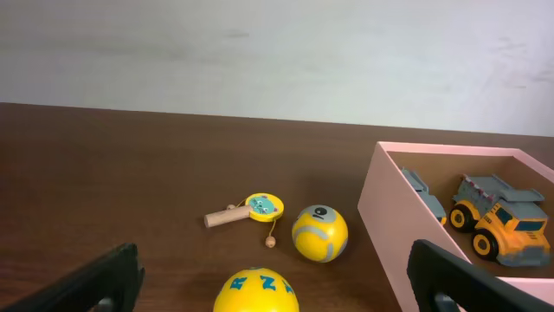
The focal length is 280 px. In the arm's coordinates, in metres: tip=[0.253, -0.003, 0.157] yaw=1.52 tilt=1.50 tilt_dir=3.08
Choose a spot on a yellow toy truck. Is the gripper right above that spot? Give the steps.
Yellow toy truck: at (497, 211)
Where the gripper would land: below the picture
Error right in the picture: about 0.254 m
Error up in the picture: about 0.170 m
Picture right, in the arm's axes = (cos(yaw), sin(yaw)) = (cos(1.52), sin(1.52)) = (0.051, 0.999)
Picture up, in the arm's axes = (-sin(yaw), cos(yaw)) = (-0.999, 0.051)
Move = error right * picture right + error up * picture up = 0.254 * (0.051, 0.999) + 0.170 * (-0.999, 0.051) = (-0.157, 0.262) m
Goal = tip + move = (0.253, -0.003) + (-0.157, 0.262) = (0.096, 0.259) m
Length of the move = sqrt((-0.157)^2 + 0.262^2) = 0.305 m
Lined up (within 0.02 m)? 0.305 >= 0.02, so no
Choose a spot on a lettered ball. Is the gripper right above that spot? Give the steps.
Lettered ball: at (320, 230)
Where the gripper would land: below the picture
Error right in the picture: about 0.053 m
Error up in the picture: about 0.135 m
Picture right, in the arm's axes = (cos(yaw), sin(yaw)) = (cos(1.52), sin(1.52)) = (0.051, 0.999)
Picture up, in the arm's axes = (-sin(yaw), cos(yaw)) = (-0.999, 0.051)
Move = error right * picture right + error up * picture up = 0.053 * (0.051, 0.999) + 0.135 * (-0.999, 0.051) = (-0.132, 0.060) m
Goal = tip + move = (0.253, -0.003) + (-0.132, 0.060) = (0.121, 0.057) m
Length of the move = sqrt((-0.132)^2 + 0.060^2) = 0.145 m
Lined up (within 0.02 m)? 0.145 >= 0.02, so no
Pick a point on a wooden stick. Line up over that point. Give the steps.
Wooden stick: at (218, 217)
Where the gripper would land: below the picture
Error right in the picture: about -0.054 m
Error up in the picture: about 0.180 m
Picture right, in the arm's axes = (cos(yaw), sin(yaw)) = (cos(1.52), sin(1.52)) = (0.051, 0.999)
Picture up, in the arm's axes = (-sin(yaw), cos(yaw)) = (-0.999, 0.051)
Move = error right * picture right + error up * picture up = -0.054 * (0.051, 0.999) + 0.180 * (-0.999, 0.051) = (-0.183, -0.045) m
Goal = tip + move = (0.253, -0.003) + (-0.183, -0.045) = (0.070, -0.048) m
Length of the move = sqrt((-0.183)^2 + (-0.045)^2) = 0.188 m
Lined up before the move (within 0.02 m)? 0.188 >= 0.02, so no
